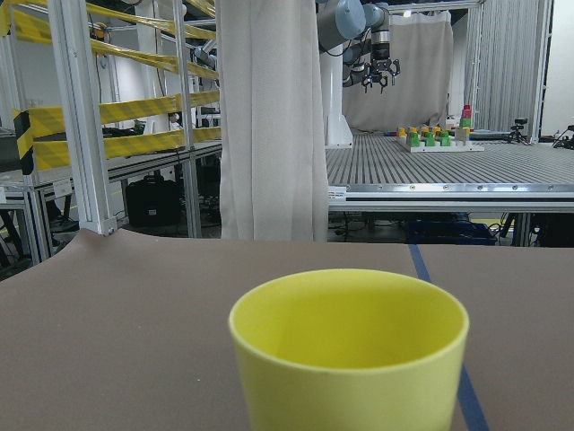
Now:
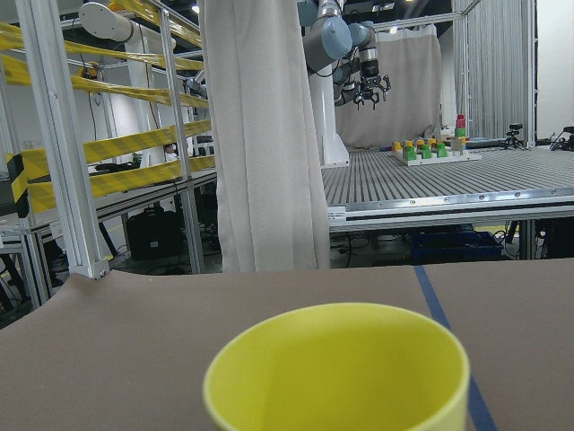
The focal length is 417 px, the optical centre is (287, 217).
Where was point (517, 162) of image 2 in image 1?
[518, 157]
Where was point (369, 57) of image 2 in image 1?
[381, 39]
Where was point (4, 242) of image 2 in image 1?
[6, 198]
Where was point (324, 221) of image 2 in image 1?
[324, 200]
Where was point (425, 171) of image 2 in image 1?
[427, 159]
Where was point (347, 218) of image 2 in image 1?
[347, 198]
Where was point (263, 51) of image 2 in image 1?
[276, 25]
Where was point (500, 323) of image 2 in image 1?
[485, 299]
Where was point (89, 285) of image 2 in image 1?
[98, 241]
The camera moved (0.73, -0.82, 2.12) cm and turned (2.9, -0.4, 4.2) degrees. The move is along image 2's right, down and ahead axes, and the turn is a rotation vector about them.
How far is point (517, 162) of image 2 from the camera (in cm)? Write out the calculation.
Same point in image 1: (518, 157)
Lens distortion: small
With the camera's turn undone = (518, 157) rotated by (-2.9, 0.4, -4.2) degrees = (516, 161)
Disparity in x = 516 - 517 = -1 px, too small to triangulate
Estimated depth: about 152.9 cm
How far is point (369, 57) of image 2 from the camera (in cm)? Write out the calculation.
Same point in image 1: (381, 39)
Lens distortion: small
With the camera's turn undone = (381, 39) rotated by (-2.9, 0.4, -4.2) degrees = (370, 57)
Disparity in x = 370 - 369 = 1 px, too small to triangulate
Estimated depth: about 171.2 cm
